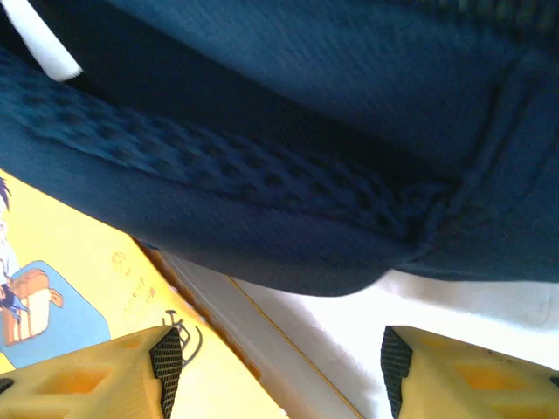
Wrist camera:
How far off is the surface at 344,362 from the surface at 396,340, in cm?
I'd say 4.3 cm.
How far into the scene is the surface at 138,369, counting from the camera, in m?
Approximately 0.070 m.
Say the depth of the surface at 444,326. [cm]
10.7 cm or so.
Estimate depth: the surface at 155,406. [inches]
About 3.1 in.
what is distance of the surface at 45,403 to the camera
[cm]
5.8 cm or so.
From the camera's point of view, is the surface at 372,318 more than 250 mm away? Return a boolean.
False
